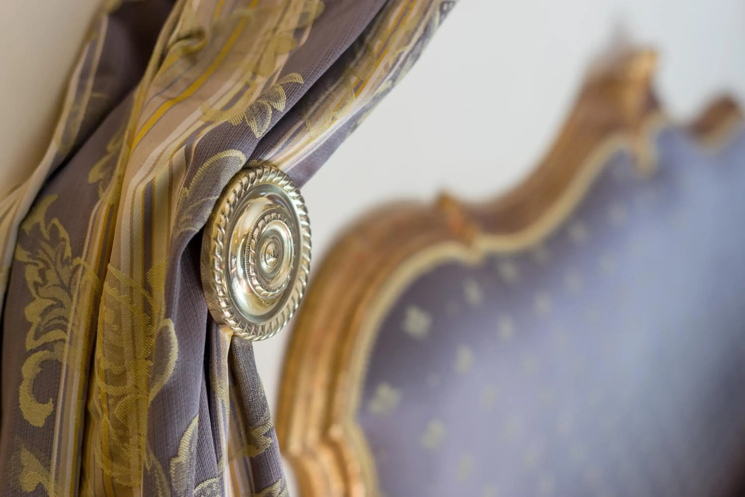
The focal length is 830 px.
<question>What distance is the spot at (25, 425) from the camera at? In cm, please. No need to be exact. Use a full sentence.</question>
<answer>The spot at (25, 425) is at a depth of 41 centimetres.</answer>
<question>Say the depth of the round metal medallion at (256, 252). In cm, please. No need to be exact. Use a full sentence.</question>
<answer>From the lens, the round metal medallion at (256, 252) is about 43 centimetres away.</answer>
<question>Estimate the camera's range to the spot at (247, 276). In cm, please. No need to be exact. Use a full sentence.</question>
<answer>From the lens, the spot at (247, 276) is about 42 centimetres away.</answer>
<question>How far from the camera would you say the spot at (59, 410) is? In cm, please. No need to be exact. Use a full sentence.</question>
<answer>The estimated depth of the spot at (59, 410) from the camera is 42 centimetres.</answer>
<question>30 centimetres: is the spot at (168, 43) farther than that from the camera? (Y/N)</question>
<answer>Y</answer>
